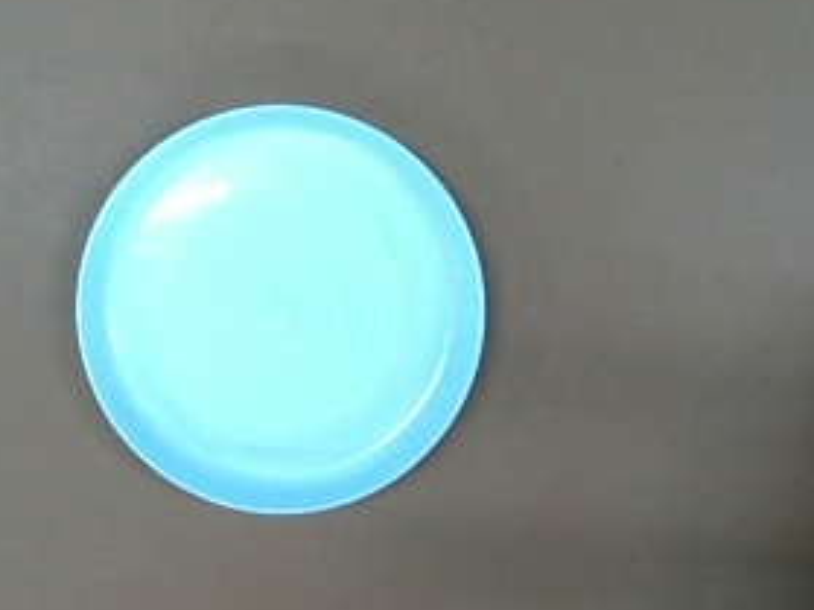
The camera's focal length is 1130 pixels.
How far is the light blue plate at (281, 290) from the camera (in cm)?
51.8
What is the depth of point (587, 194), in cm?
52.8
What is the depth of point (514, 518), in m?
0.550
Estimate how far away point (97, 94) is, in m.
0.517
